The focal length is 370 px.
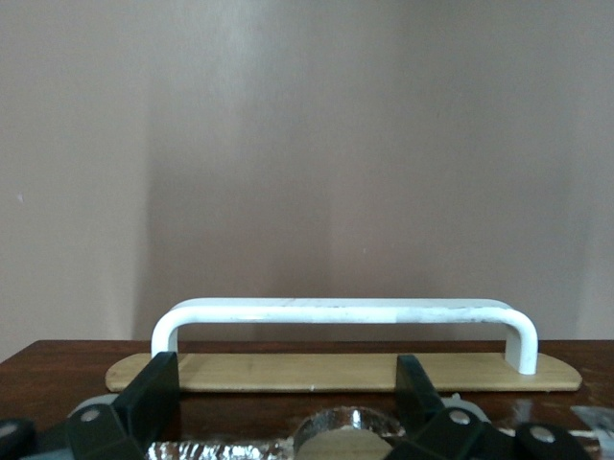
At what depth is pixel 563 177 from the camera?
0.313m

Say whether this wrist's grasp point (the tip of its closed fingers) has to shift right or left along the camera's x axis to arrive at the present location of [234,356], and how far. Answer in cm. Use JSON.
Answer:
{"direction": "left", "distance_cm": 2.7}

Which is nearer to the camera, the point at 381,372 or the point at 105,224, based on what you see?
the point at 381,372

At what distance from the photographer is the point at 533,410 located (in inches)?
5.97

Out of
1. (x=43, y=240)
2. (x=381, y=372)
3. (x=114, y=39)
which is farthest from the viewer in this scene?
(x=43, y=240)

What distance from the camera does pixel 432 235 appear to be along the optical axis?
319mm

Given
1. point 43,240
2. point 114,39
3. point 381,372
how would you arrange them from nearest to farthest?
point 381,372, point 114,39, point 43,240

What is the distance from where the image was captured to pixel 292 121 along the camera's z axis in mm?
301

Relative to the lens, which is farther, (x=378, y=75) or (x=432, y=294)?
(x=432, y=294)

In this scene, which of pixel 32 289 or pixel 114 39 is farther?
pixel 32 289

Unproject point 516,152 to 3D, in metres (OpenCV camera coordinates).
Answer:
(0.173, -0.068, 0.309)

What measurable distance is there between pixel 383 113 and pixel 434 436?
0.845ft

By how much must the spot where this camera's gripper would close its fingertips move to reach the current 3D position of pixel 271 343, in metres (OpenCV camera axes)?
(-0.011, -0.001, 0.042)

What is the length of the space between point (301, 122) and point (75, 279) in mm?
234

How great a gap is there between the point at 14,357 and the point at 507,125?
1.226ft

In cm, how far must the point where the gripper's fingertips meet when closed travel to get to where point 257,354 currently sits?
3.3

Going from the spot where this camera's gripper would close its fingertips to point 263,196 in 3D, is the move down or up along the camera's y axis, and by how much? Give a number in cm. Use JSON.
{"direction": "up", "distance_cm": 9.3}

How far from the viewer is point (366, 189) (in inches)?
12.27

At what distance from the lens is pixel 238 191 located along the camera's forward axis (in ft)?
1.014

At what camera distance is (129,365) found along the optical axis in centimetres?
18.1

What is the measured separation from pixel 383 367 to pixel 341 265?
0.154 m

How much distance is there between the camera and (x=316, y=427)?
0.459ft

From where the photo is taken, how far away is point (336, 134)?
30.4 cm

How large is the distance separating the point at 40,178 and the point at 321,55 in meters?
0.250

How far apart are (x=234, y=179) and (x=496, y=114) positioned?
22.2 centimetres

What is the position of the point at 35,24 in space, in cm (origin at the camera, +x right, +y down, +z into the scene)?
(-21.1, -16.2, 28.5)

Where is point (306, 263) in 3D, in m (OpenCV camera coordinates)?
(-0.003, 0.025, 0.320)
